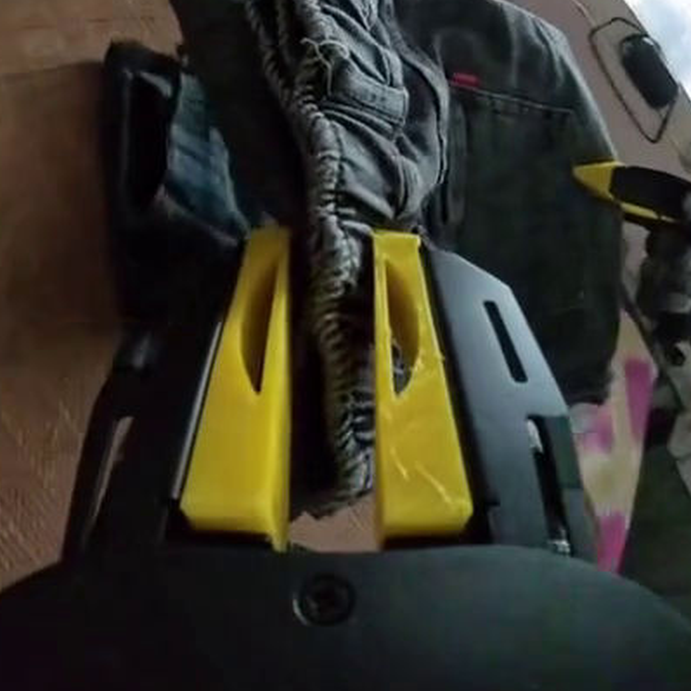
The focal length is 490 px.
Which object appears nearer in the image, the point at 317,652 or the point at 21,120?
the point at 317,652

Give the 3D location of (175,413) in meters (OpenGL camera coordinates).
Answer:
(-0.027, -0.012, -0.078)

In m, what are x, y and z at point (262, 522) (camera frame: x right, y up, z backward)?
(-0.012, -0.025, -0.068)

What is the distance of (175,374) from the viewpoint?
84 millimetres

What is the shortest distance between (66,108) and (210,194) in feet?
0.46

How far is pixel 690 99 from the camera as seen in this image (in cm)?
82.3

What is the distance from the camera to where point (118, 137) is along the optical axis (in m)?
0.25

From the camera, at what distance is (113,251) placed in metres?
0.29

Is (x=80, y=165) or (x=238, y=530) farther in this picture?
(x=80, y=165)

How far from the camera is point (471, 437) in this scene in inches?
3.03

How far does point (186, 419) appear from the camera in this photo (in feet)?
0.25

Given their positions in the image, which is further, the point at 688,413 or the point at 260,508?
the point at 688,413

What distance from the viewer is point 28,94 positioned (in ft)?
0.89

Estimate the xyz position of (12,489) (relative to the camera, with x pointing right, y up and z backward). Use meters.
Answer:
(-0.169, -0.083, -0.219)

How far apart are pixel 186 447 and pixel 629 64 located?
1135 mm

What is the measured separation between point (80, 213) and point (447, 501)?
301 millimetres

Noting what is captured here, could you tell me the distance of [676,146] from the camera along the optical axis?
870 millimetres

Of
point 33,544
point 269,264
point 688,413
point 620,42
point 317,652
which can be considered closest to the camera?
point 317,652

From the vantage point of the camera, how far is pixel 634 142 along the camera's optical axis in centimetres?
90.2

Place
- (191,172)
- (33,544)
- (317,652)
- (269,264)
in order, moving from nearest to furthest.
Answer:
(317,652) → (269,264) → (33,544) → (191,172)

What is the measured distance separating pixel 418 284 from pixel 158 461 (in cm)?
6.1

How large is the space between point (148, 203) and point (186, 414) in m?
0.24
